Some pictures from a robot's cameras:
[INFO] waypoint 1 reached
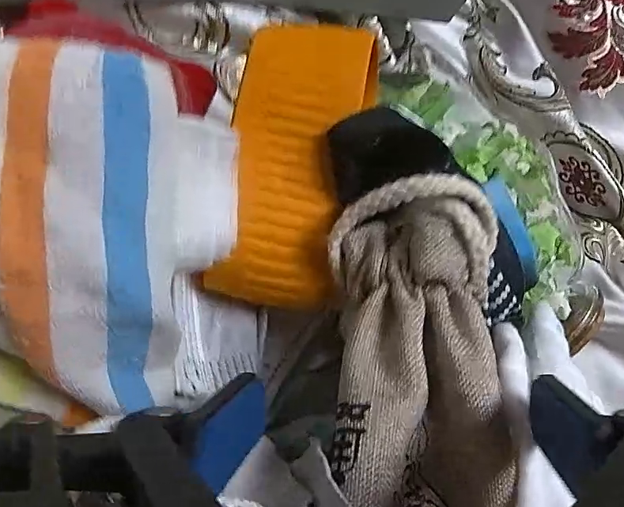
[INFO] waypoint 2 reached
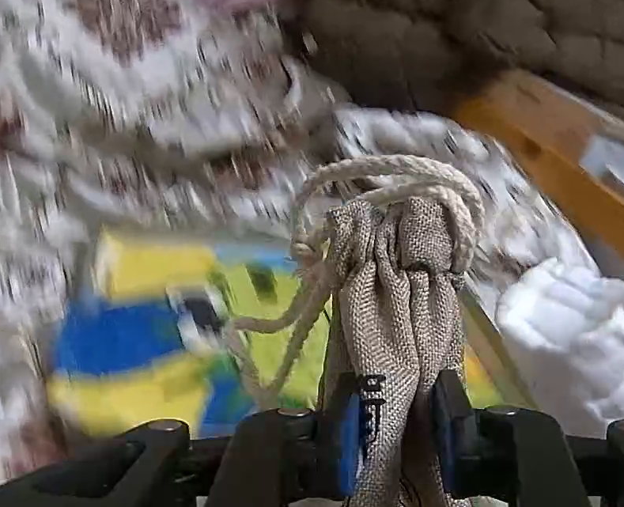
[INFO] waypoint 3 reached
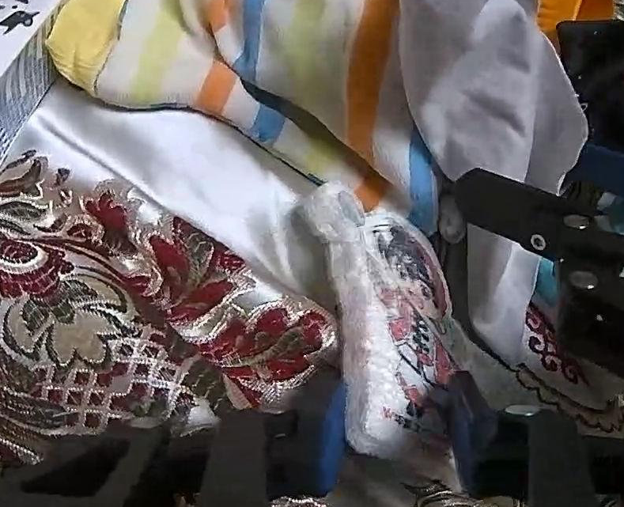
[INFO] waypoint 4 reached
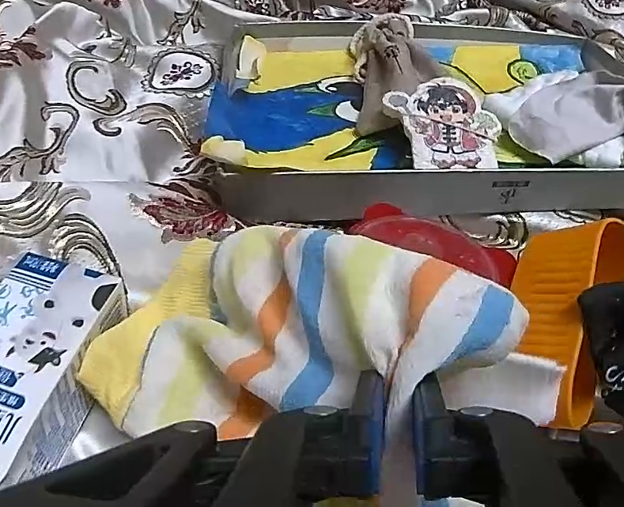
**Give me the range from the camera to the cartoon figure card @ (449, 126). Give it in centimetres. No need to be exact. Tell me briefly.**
38cm from the camera.

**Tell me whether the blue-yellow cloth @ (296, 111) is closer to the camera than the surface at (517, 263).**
No

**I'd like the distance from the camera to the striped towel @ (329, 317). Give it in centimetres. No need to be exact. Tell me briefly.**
About 16cm.

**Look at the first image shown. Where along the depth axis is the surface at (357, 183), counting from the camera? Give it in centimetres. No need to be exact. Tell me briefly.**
Somewhere near 18cm.

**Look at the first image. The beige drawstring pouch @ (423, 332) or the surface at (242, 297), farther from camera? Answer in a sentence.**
The surface at (242, 297) is further away.

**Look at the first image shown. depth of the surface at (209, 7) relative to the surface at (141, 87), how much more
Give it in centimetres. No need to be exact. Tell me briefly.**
15cm more distance.

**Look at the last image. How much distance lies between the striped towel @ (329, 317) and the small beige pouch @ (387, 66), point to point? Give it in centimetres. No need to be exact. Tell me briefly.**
Around 34cm, point to point.

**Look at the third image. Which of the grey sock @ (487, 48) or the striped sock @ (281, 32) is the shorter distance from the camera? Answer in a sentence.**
The grey sock is the nearer one.

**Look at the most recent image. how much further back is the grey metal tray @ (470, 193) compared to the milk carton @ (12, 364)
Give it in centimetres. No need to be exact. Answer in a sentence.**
It's 14cm farther away.

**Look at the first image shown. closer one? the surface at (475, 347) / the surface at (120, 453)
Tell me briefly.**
The surface at (120, 453), by the look of it.

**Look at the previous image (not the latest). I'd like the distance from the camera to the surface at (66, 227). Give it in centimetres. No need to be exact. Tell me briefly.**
Roughly 17cm.

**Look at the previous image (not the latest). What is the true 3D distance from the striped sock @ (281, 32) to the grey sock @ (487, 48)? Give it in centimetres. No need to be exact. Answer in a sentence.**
That's roughly 7cm.

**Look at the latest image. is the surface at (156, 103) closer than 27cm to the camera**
No

